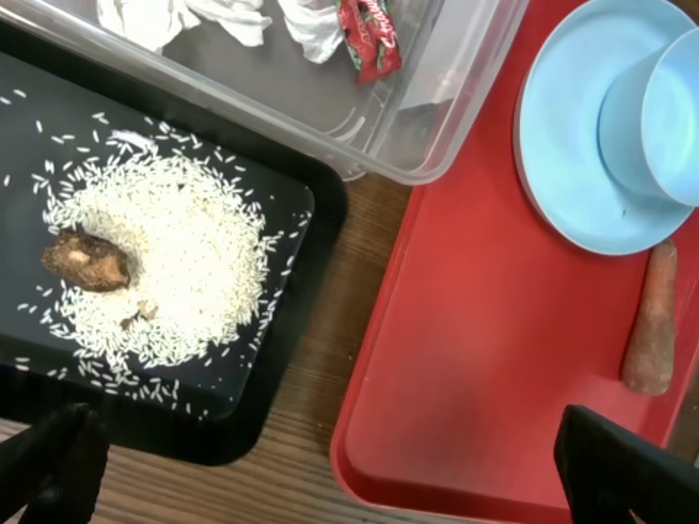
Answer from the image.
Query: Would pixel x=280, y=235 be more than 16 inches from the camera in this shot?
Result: No.
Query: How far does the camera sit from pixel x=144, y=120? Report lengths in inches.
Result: 10.5
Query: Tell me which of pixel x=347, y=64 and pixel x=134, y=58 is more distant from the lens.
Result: pixel x=347, y=64
